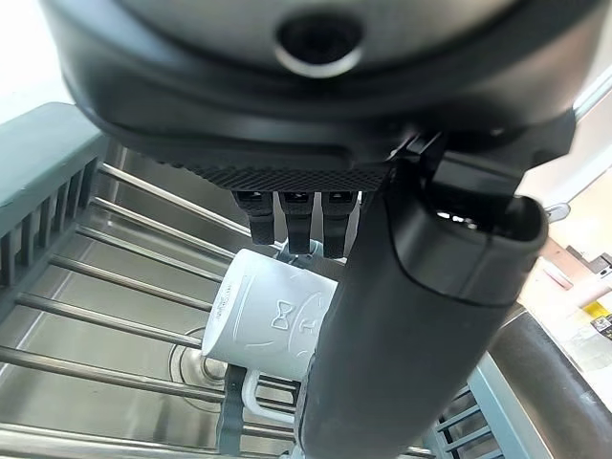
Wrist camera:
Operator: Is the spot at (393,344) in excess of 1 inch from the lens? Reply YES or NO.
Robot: YES
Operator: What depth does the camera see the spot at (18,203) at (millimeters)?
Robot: 122 millimeters or so.
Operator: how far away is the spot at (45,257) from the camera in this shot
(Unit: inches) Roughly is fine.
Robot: Approximately 7 inches.
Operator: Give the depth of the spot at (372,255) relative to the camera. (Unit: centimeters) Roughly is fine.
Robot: That's 7 centimeters.
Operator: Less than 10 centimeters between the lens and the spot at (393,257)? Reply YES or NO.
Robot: YES
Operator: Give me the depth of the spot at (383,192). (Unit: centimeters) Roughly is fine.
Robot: Looks like 7 centimeters.
